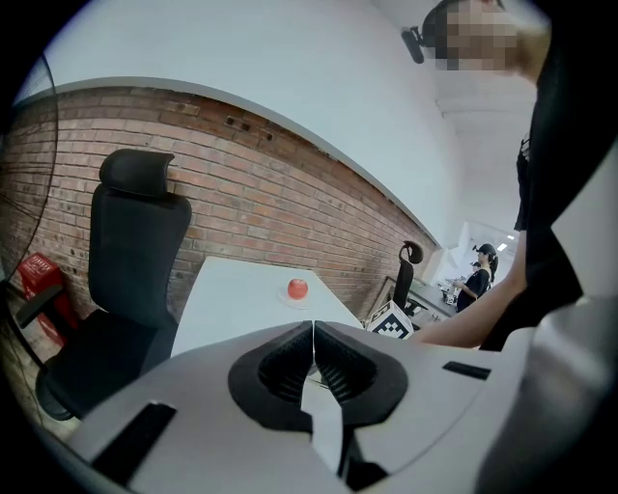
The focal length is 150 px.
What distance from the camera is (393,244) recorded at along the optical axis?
1.41 m

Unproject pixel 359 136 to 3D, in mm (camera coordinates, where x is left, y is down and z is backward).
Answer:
(-252, -613, -647)

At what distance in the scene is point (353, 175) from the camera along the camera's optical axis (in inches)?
34.51

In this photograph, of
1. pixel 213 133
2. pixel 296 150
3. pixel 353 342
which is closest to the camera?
pixel 353 342

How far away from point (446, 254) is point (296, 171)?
301.1 cm

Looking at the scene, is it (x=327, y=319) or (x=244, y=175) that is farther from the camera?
(x=244, y=175)

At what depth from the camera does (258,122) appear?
528mm

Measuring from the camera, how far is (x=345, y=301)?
1.33 meters

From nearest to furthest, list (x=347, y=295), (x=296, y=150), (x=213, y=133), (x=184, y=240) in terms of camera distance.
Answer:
1. (x=213, y=133)
2. (x=184, y=240)
3. (x=296, y=150)
4. (x=347, y=295)

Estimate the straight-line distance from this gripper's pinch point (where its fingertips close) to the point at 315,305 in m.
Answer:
0.50

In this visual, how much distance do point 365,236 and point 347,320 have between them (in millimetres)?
776

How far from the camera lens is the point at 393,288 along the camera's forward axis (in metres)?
1.50

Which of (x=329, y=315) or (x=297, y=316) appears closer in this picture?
(x=297, y=316)

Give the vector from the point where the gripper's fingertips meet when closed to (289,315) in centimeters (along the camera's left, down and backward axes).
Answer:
(8.7, 16.9, -35.5)

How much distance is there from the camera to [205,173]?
1.684ft

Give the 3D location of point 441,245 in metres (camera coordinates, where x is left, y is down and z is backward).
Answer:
(-2.205, -0.082, -2.019)

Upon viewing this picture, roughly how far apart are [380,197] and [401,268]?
0.59 m

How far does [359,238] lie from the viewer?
1.11 meters

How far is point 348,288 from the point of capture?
126.6 cm

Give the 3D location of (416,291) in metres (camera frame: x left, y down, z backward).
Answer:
(-1.078, 0.432, -1.300)

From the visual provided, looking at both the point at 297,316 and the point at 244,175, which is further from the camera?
the point at 244,175

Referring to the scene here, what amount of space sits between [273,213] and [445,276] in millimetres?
3513

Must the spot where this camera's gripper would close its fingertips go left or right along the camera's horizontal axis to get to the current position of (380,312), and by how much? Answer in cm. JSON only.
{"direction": "right", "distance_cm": 13.8}

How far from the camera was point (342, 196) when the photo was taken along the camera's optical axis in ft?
2.93

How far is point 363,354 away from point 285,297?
1.714ft

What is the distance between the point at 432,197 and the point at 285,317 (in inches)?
71.72

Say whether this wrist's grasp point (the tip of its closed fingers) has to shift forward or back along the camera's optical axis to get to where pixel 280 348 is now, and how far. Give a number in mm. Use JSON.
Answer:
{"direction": "back", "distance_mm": 41}
